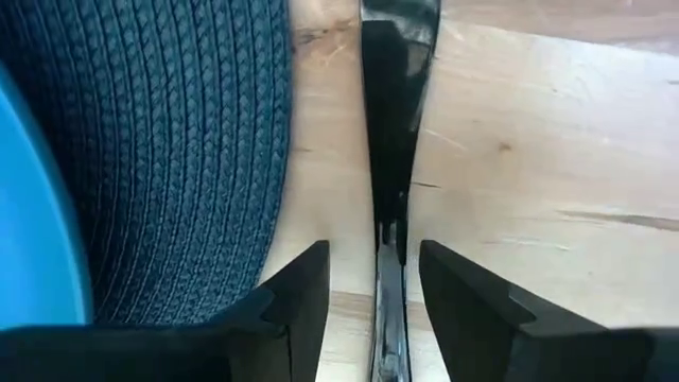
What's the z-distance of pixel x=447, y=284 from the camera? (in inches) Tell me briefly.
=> About 3 in.
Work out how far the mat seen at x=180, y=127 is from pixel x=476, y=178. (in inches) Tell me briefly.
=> Approximately 3 in.
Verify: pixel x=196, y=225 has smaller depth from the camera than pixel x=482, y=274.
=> Nope.
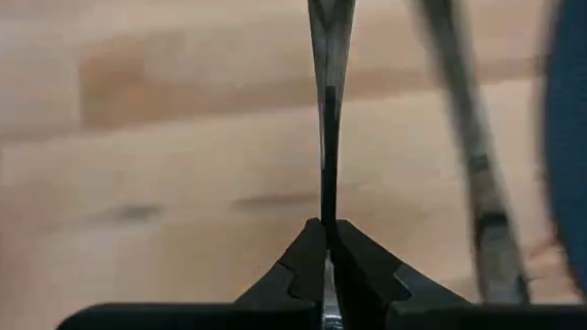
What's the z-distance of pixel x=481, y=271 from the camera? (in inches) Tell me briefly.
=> About 6 in.
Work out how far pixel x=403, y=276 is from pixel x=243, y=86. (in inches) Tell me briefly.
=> Approximately 4 in.
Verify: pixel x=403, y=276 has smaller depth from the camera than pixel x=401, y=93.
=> Yep.
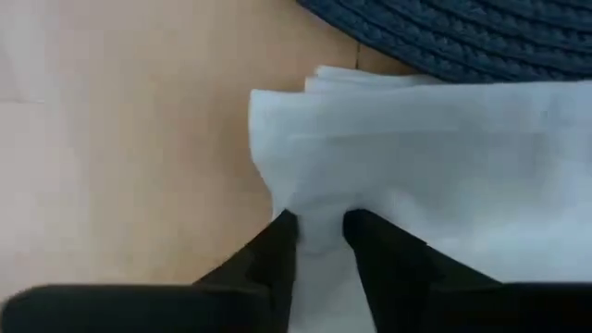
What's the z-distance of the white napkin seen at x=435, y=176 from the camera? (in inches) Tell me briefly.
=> About 4 in.
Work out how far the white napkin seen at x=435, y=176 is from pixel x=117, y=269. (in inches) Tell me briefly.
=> Approximately 5 in.
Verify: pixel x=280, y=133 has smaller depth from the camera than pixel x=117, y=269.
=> Yep.
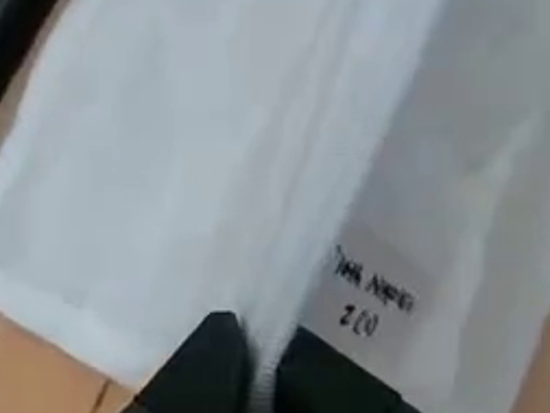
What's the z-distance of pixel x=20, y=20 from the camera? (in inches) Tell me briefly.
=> About 10 in.
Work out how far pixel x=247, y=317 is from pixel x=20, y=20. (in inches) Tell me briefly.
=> Approximately 8 in.
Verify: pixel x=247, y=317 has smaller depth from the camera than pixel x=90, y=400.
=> Yep.
